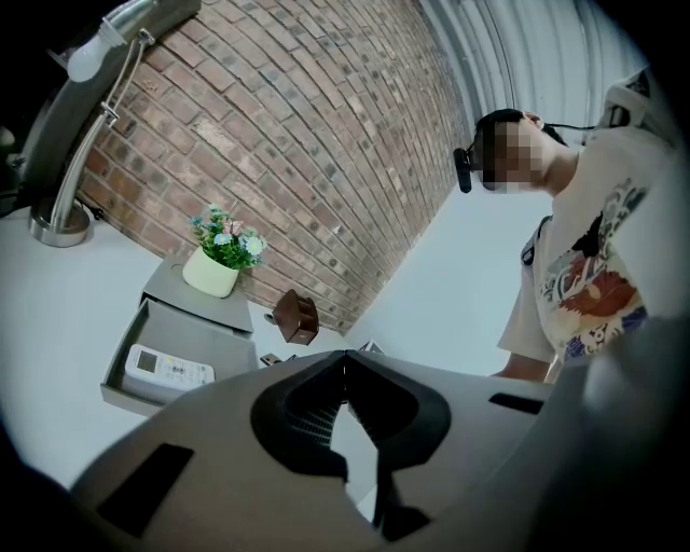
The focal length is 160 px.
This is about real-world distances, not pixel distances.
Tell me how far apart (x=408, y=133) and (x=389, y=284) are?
0.82 metres

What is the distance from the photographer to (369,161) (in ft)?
1.81

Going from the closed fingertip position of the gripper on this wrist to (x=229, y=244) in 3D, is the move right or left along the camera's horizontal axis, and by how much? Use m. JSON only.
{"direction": "left", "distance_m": 0.251}

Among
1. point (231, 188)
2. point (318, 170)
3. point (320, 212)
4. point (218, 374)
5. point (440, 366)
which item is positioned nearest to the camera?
point (218, 374)

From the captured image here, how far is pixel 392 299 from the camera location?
0.94 meters

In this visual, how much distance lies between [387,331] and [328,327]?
334 millimetres

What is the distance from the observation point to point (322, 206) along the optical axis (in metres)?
0.54

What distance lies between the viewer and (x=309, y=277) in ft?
2.08

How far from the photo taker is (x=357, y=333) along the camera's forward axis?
951 mm

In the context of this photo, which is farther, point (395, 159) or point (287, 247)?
point (395, 159)

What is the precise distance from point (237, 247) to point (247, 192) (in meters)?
0.18

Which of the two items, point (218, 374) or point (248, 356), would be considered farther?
point (248, 356)

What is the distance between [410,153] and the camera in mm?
649

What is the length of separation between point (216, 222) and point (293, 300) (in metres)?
0.33

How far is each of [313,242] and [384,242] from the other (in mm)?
397

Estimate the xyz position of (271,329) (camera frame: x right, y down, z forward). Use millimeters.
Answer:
(-237, 175, 471)

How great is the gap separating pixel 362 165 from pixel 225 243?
0.54m

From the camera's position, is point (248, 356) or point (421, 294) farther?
point (421, 294)

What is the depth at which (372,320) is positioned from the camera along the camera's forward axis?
0.94m

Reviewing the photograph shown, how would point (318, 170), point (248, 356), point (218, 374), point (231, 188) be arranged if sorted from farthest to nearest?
point (318, 170) → point (231, 188) → point (248, 356) → point (218, 374)

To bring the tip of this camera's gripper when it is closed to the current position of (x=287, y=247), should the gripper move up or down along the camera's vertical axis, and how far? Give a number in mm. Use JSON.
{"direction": "up", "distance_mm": 144}

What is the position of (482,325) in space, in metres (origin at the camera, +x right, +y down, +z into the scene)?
(0.662, 0.247, 0.633)

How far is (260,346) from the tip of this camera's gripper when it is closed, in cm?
37.1

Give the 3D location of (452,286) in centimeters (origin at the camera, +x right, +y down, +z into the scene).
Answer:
(58.0, 6.6, 79.4)

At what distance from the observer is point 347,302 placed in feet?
2.79

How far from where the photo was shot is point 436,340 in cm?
72.5

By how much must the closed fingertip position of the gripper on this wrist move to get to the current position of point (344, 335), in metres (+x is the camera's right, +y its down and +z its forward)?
(-0.019, 0.332, 0.865)
